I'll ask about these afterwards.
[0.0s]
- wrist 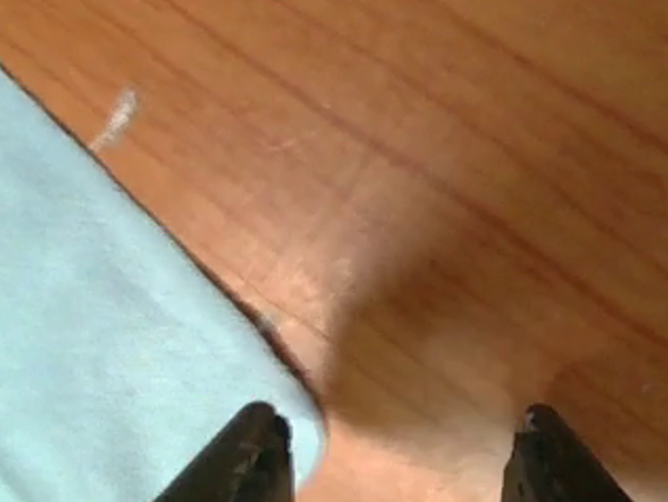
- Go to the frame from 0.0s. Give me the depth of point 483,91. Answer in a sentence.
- Its depth is about 8.9 centimeters.
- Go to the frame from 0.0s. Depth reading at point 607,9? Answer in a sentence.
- I'd say 8.2 centimeters.
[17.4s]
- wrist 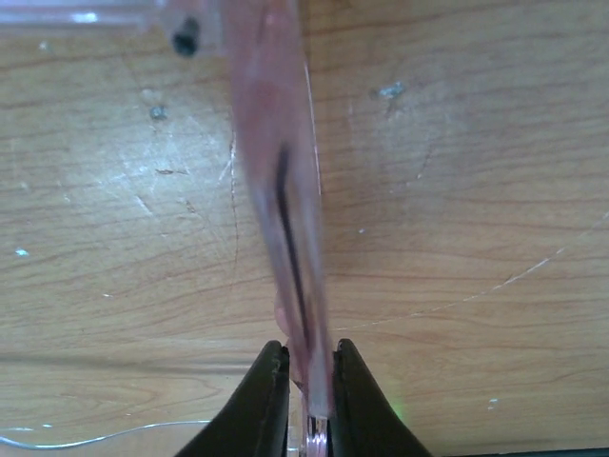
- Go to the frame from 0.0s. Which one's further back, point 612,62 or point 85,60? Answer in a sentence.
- That's point 85,60.
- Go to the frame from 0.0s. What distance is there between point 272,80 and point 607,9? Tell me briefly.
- Looks like 3.9 centimeters.
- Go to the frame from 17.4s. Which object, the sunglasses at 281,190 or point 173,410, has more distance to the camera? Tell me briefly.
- Probably point 173,410.
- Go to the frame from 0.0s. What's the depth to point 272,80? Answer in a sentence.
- Point 272,80 sits about 9.7 centimeters away.
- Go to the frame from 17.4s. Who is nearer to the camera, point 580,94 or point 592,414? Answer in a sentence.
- It's point 580,94.
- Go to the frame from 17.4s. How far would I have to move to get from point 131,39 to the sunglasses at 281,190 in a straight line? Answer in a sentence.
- They're about 3.9 centimeters apart.
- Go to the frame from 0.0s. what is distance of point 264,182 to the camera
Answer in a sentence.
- I'd estimate 10.2 centimeters.
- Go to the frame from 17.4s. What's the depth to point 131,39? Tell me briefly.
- Roughly 5.9 centimeters from the viewpoint.
